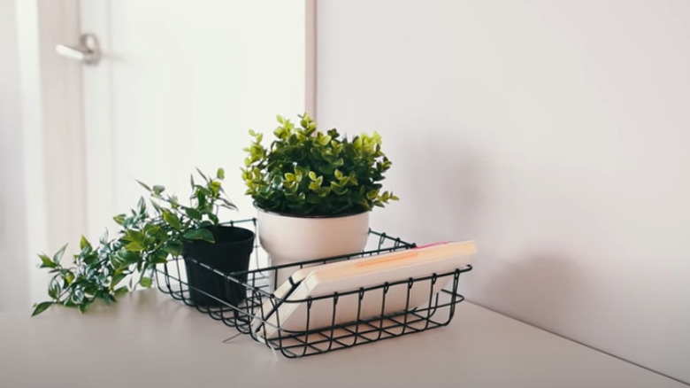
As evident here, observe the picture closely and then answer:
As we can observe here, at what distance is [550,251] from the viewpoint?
0.84 m

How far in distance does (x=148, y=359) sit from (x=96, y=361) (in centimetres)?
5

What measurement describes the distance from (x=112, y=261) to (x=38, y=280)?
112cm

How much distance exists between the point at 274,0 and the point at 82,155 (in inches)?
33.9

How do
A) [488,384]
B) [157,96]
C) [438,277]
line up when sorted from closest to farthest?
[488,384]
[438,277]
[157,96]

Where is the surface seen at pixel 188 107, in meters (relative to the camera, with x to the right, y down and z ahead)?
(-0.31, -0.17, 1.52)

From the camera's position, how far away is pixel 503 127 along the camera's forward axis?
2.89 feet

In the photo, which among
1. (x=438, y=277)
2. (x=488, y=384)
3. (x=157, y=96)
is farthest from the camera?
(x=157, y=96)

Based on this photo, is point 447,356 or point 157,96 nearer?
point 447,356

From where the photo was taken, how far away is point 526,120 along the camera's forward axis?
2.80 feet

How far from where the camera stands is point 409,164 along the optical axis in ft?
3.36

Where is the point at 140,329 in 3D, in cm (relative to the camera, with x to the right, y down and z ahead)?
(-22, 14, 80)

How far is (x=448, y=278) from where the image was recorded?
0.83m

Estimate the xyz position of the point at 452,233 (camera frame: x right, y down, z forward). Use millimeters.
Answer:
(137, 50, 967)

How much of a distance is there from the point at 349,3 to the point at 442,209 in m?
0.34

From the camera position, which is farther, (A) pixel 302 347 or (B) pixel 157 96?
(B) pixel 157 96

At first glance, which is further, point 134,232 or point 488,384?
point 134,232

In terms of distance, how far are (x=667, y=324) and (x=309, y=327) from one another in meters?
0.35

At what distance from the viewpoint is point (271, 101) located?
4.23 feet

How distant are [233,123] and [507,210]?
653mm

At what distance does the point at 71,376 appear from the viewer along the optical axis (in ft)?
2.21

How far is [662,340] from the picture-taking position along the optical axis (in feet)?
2.45

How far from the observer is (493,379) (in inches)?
27.4
